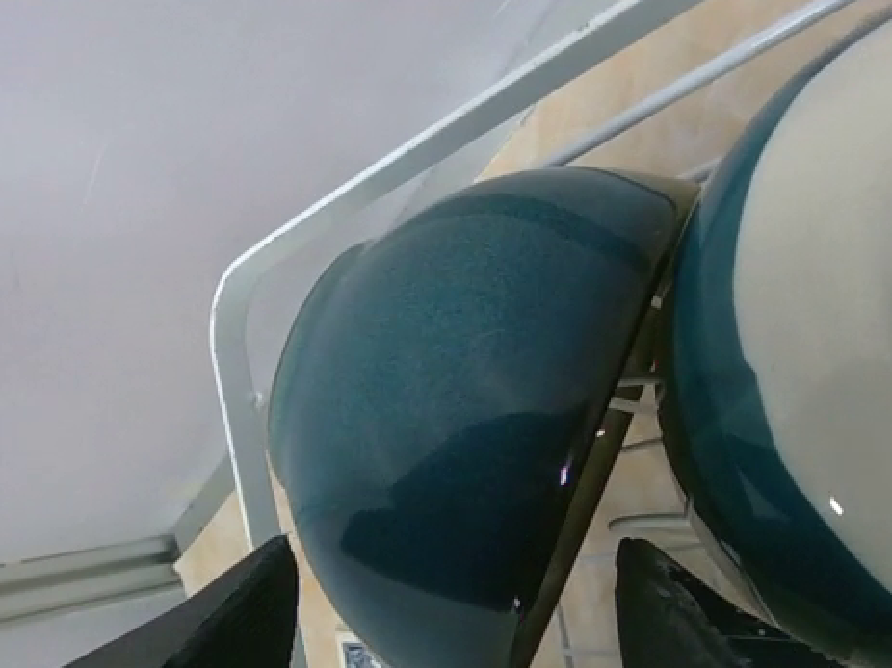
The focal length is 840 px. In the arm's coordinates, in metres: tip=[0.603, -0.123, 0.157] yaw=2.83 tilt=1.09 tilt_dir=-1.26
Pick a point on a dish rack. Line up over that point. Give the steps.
Dish rack: at (291, 239)
Where the gripper would land: (456, 560)
Offset right in the picture ≈ -0.068 m
Offset up in the picture ≈ 0.066 m
Picture right, in the arm's axes = (cos(yaw), sin(yaw)) = (cos(2.83), sin(2.83)) = (-0.952, 0.307)
Picture up, in the arm's axes = (-sin(yaw), cos(yaw)) = (-0.307, -0.952)
Move = offset right · picture right + offset up · picture up = -0.068 · (-0.952, 0.307) + 0.066 · (-0.307, -0.952) = (0.044, -0.084) m
New position = tip + move = (0.603, -0.123) + (0.044, -0.084) = (0.647, -0.207) m
Distance to move = √(0.044² + (-0.084)²) = 0.095 m
Lined up already (within 0.02 m)? 0.095 ≥ 0.02, so no
